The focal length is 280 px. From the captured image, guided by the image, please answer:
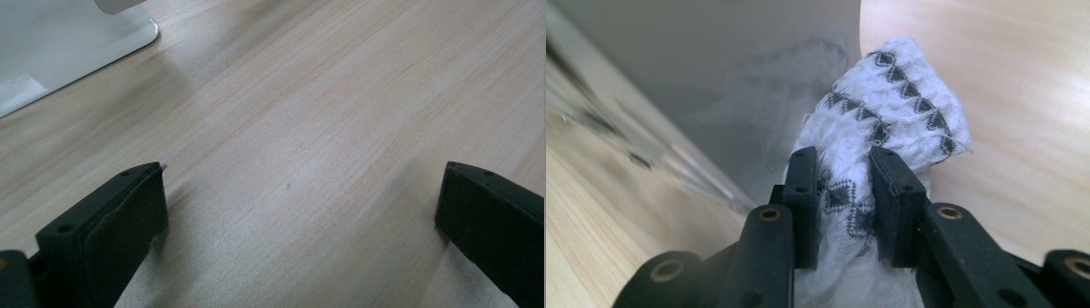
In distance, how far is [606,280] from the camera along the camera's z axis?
15.9 cm

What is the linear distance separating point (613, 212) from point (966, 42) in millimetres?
277

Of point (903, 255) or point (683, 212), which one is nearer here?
point (903, 255)

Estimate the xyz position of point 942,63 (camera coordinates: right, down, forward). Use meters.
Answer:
(0.093, -0.066, 0.205)

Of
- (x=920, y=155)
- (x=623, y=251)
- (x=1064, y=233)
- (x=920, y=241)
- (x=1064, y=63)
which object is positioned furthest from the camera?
(x=1064, y=63)

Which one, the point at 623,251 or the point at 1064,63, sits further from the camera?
the point at 1064,63

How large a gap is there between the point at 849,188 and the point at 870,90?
0.038m

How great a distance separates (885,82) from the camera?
0.332ft

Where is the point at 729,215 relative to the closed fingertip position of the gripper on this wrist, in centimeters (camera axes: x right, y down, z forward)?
(-6.3, 3.1, 5.7)

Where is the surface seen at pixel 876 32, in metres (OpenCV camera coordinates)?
(0.049, -0.100, 0.229)

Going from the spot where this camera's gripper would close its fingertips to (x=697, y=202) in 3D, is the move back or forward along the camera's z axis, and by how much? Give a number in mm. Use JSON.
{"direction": "forward", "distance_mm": 64}

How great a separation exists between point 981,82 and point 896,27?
8.2cm

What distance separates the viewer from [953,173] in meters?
0.164

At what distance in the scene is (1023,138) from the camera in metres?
0.169

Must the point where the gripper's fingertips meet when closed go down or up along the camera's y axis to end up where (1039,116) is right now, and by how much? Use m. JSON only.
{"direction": "up", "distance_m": 0.030}

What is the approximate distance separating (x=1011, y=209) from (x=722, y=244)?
162 mm

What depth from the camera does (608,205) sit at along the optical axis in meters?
0.183

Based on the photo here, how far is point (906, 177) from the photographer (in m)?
0.077

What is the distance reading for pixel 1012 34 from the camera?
0.210 meters

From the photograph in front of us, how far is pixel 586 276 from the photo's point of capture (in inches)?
6.40

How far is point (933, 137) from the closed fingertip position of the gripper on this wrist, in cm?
3.7

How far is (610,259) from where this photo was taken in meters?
0.165

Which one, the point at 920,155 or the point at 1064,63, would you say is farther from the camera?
the point at 1064,63

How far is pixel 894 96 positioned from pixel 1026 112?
132 millimetres

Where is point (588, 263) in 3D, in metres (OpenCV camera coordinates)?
(-0.137, 0.066, 0.166)

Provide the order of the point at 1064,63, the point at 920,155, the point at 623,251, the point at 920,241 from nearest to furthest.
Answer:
the point at 920,241 < the point at 920,155 < the point at 623,251 < the point at 1064,63

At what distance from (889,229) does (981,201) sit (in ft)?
0.353
